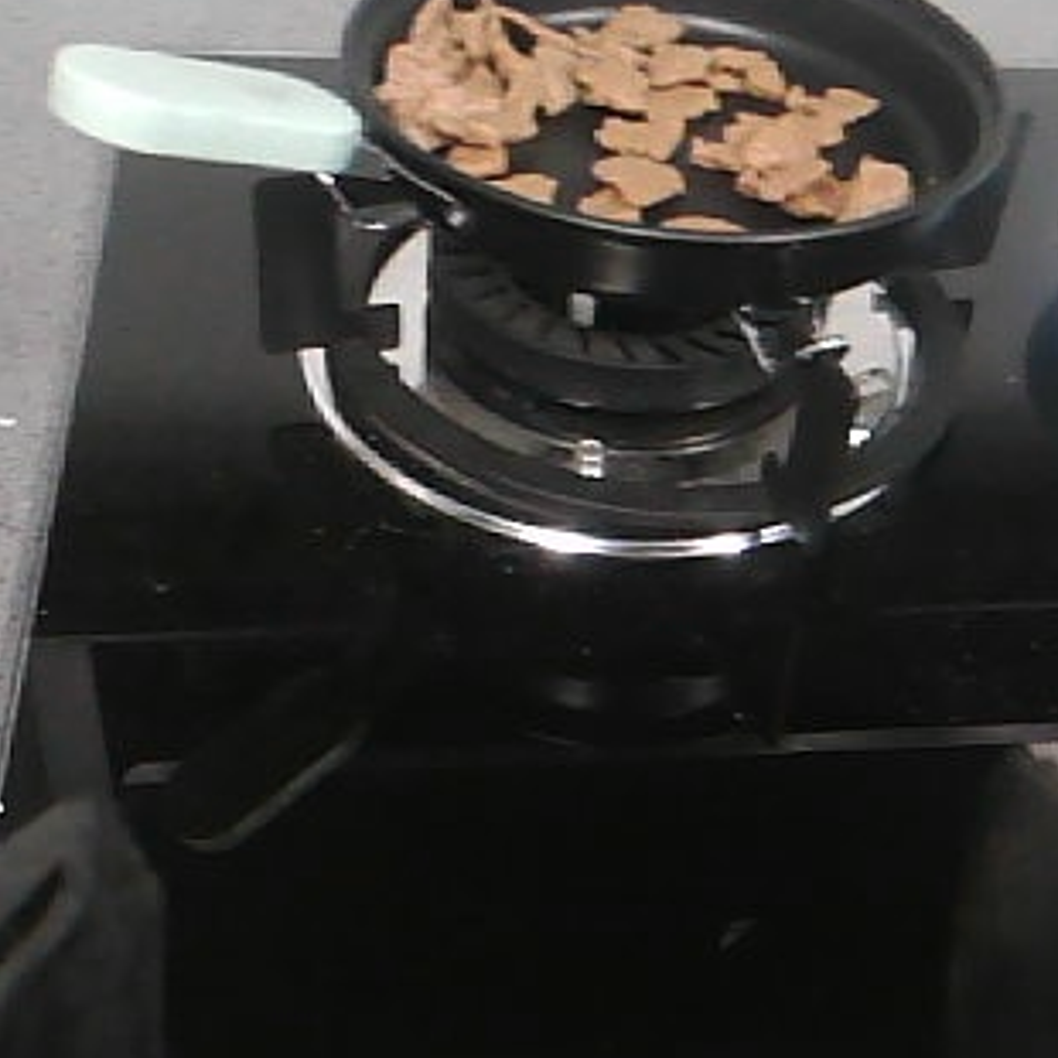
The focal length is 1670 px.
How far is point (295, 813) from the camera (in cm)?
34.8
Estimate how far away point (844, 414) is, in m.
0.372
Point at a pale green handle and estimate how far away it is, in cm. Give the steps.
Pixel: (165, 104)
Edge pixels: (53, 87), (360, 136)
Apparent size = sqrt((360 - 53)^2 + (136 - 87)^2) = 311 px
Real size: about 6.2 cm
Distance from the camera = focal length * real size / apparent size = 1670 * 6.2 / 311 = 33.3 cm
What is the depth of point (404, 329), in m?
0.443
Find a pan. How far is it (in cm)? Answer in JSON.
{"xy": [841, 25], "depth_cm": 46.2}
